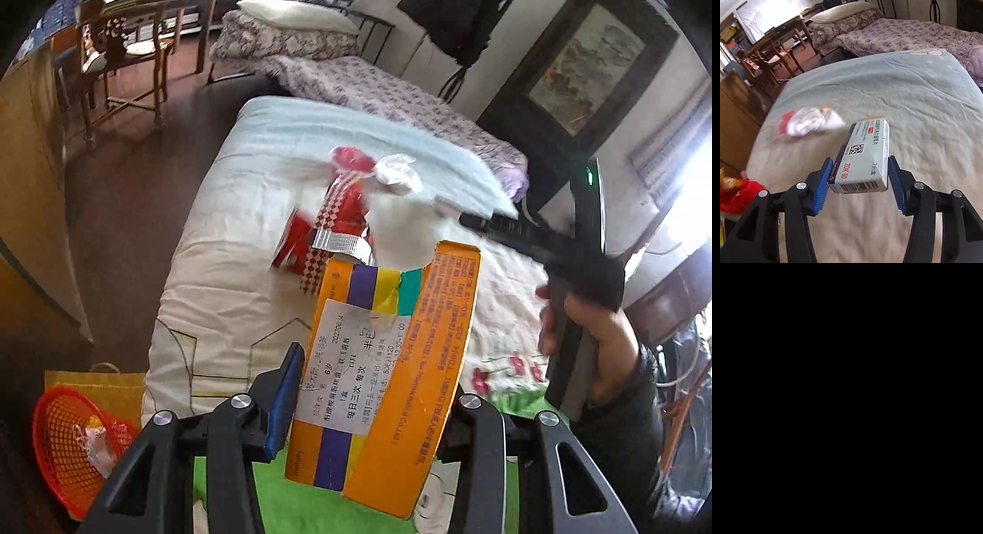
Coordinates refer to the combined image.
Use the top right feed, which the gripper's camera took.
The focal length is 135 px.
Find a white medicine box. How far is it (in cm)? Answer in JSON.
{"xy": [867, 148], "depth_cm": 12.1}
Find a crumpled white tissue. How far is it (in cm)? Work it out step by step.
Pixel: (812, 121)
Edge pixels: (807, 107), (813, 131)
Apparent size = √((813 - 807)² + (131 - 107)²) = 25 px
Actual size ≈ 3.5 cm
Distance from the camera = focal length × actual size / apparent size = 135 × 3.5 / 25 = 18.9 cm
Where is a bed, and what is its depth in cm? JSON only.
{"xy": [926, 117], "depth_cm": 16.7}
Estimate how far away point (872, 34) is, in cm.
98.0
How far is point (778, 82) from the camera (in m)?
1.518
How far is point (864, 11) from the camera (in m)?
1.084
